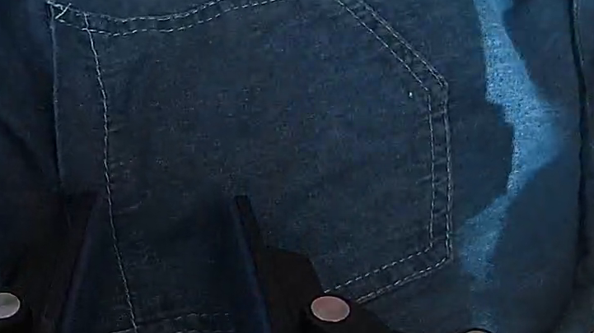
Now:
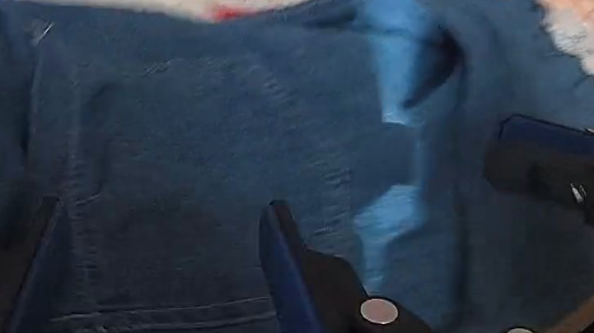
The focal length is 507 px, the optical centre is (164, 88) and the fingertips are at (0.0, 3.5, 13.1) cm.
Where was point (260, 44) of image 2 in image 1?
out of view
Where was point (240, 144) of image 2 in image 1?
[316, 80]
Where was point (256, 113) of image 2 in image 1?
[333, 39]
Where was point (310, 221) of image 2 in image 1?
[411, 169]
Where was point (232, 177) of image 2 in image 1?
[309, 122]
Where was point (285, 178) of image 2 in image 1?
[375, 116]
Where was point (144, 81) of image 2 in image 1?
[195, 17]
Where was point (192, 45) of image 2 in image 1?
out of view
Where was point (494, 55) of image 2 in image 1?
out of view
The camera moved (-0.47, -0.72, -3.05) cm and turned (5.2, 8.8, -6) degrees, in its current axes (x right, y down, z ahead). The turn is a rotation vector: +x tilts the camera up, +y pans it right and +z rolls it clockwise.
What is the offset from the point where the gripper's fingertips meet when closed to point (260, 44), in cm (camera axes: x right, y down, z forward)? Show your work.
Match in image 1: out of view, so can't triangulate
Depth ≈ 20.3 cm
Right of the camera = (x - centre x) * depth / focal length = (260 - 164) * 20.3 / 507 = 3.8 cm
Down from the camera = (y - centre y) * depth / focal length = (44 - 88) * 20.3 / 507 = -1.8 cm
From the fingertips = (right, down, depth) - fingertips = (3.8, -1.8, 20.3) - (0.0, 3.5, 13.1) = (3.8, -5.3, 7.2) cm
Would closing now pinch that exact spot? no
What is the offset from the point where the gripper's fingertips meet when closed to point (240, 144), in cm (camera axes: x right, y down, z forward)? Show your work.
Match in image 1: (316, 80)
Lens distortion: small
Corrected for the turn = (316, 80) rotated by (-5.2, -8.8, 6) degrees = (232, 137)
Shift in x = 232 - 240 = -8 px, too small to triangulate
Depth ≈ 17.0 cm
Right of the camera = (x - centre x) * depth / focal length = (240 - 164) * 17.0 / 507 = 2.5 cm
Down from the camera = (y - centre y) * depth / focal length = (144 - 88) * 17.0 / 507 = 1.9 cm
From the fingertips = (right, down, depth) - fingertips = (2.5, 1.9, 17.0) - (0.0, 3.5, 13.1) = (2.5, -1.6, 3.9) cm
Would closing now pinch that exact spot? no
